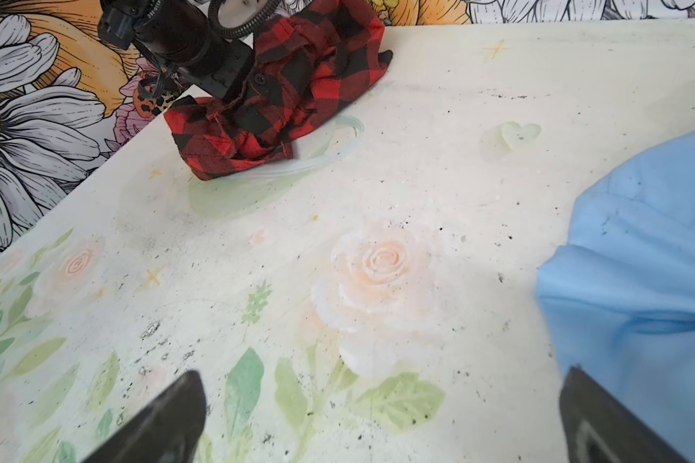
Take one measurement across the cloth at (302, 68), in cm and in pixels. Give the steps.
Real size ≈ 27.8 cm
Edge pixels: (189, 166), (372, 10)
Apparent size = sqrt((372 - 189)^2 + (166 - 10)^2) = 240 px
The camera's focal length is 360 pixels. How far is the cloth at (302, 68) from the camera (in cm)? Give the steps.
Depth = focal length * real size / apparent size = 360 * 27.8 / 240 = 41.7 cm
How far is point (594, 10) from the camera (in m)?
0.397
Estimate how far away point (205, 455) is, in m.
0.232
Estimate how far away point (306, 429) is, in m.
0.222
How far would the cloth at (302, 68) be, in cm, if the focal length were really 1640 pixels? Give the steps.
Depth = focal length * real size / apparent size = 1640 * 27.8 / 240 = 190.0 cm
